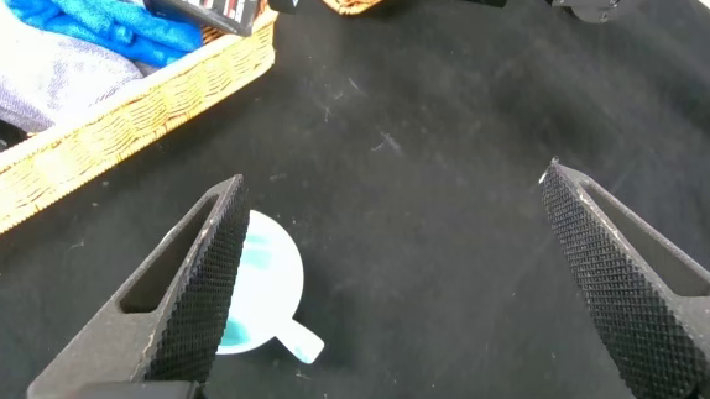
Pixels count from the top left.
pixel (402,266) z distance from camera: 33.6 cm
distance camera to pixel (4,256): 27.5 cm
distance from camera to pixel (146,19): 29.3 cm
